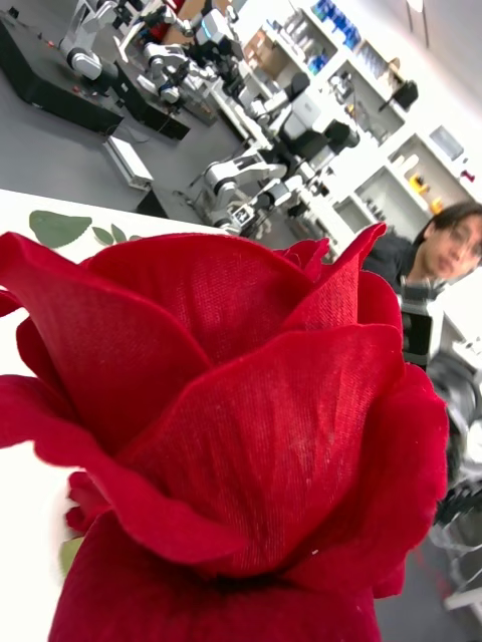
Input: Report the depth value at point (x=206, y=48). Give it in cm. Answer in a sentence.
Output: Along the camera's viewing axis, point (x=206, y=48) is 332.7cm out.
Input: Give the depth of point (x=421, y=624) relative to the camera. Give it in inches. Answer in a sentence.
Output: Point (x=421, y=624) lies at roughly 79.9in from the camera.
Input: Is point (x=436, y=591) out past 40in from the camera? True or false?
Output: true
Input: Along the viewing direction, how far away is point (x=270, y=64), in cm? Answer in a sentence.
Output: The camera is separated from point (x=270, y=64) by 595.1cm.
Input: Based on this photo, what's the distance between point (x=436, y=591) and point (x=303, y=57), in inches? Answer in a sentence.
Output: A string stretched from point (x=436, y=591) to point (x=303, y=57) would measure 253.7in.
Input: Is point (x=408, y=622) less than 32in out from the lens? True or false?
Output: false
